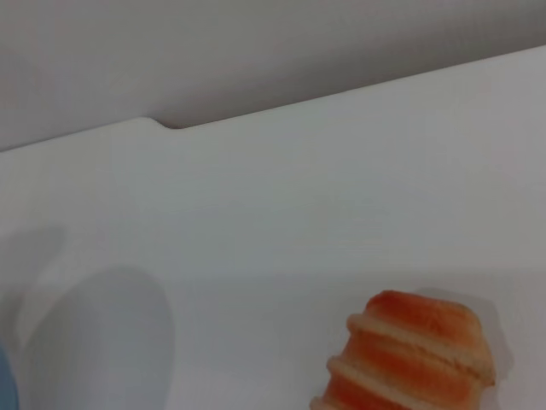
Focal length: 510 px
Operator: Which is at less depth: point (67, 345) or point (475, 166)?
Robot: point (475, 166)
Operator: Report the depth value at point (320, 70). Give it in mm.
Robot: 333
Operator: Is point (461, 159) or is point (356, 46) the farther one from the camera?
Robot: point (356, 46)
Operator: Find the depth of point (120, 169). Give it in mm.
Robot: 410
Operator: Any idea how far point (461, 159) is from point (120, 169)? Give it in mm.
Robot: 265
